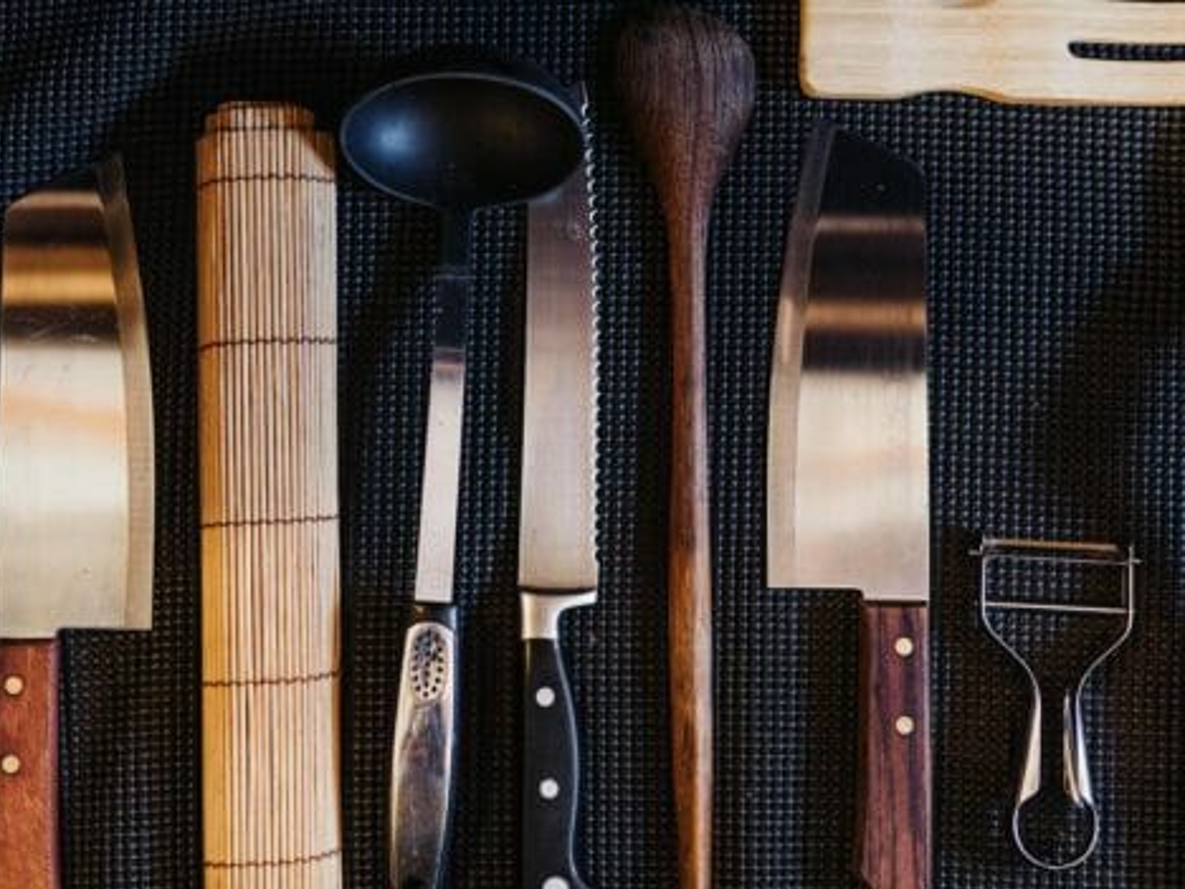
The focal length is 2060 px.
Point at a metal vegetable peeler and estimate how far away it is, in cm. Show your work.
Pixel: (1074, 692)
Edge pixels: (1054, 543), (1059, 870)
Apparent span = sqrt((1059 - 1054)^2 + (870 - 543)^2) = 327 px
Actual span: about 11.8 cm
Depth = focal length * actual span / apparent span = 2060 * 11.8 / 327 = 74.3 cm
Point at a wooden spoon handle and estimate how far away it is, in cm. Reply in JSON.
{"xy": [689, 588], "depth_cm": 73.1}
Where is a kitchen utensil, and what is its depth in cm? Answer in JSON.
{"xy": [449, 170], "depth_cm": 74.3}
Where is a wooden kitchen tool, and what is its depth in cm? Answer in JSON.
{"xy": [267, 515], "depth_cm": 72.6}
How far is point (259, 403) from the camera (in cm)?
72.9
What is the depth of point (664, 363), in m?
0.75
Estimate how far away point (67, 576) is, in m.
0.74
